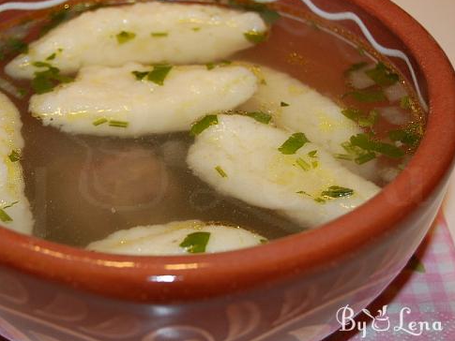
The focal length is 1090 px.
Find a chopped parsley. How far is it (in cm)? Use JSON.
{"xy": [48, 78], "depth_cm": 31.5}
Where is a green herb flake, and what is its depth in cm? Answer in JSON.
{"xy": [367, 96], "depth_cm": 30.5}
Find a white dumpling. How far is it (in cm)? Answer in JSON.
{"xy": [141, 37], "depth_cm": 32.9}
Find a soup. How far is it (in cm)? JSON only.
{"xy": [163, 123], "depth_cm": 29.6}
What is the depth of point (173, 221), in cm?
27.1
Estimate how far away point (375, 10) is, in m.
0.30
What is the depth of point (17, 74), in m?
0.32
